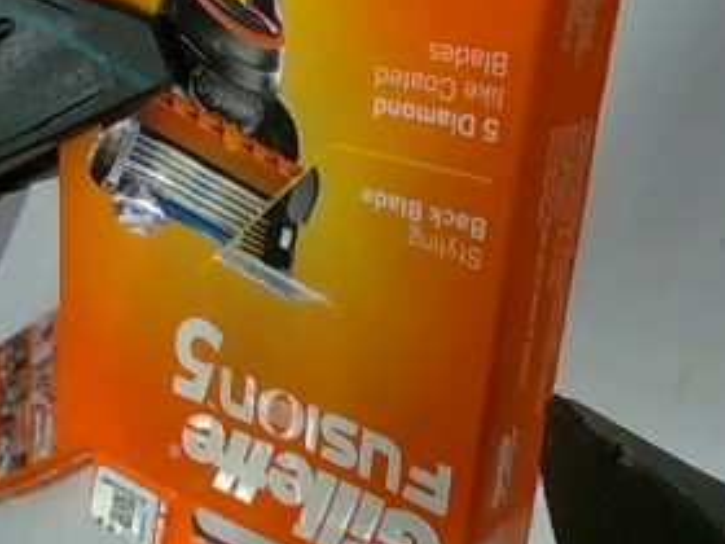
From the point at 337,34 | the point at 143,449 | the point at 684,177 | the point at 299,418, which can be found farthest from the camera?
the point at 684,177

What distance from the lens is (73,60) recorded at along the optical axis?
0.18 metres

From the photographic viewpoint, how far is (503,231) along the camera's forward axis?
14.9 centimetres

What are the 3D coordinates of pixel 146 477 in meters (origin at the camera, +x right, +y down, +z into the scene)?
(-0.046, 0.043, 0.209)

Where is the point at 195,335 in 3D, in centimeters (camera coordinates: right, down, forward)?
(-3.2, 1.2, 19.0)

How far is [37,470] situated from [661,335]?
378 millimetres

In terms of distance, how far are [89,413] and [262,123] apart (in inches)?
3.22

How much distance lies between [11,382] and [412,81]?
53.9 cm

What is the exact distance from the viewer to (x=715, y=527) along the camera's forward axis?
0.10 meters

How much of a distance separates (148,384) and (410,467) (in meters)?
0.06

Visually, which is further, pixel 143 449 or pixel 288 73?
pixel 143 449

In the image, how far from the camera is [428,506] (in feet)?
0.55

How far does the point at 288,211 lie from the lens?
17.1 cm

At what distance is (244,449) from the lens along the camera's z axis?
18.9 cm

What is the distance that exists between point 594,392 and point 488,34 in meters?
0.27

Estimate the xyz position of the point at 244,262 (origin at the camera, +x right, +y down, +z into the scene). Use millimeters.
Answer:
(-21, -2, 179)

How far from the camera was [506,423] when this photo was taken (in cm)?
16.3

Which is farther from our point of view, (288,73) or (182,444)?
(182,444)

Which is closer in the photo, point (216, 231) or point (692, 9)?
point (216, 231)

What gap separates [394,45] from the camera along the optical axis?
152mm

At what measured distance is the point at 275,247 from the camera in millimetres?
174

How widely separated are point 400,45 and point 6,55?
0.08 metres

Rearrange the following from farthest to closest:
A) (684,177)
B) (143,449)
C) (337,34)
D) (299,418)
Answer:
(684,177), (143,449), (299,418), (337,34)
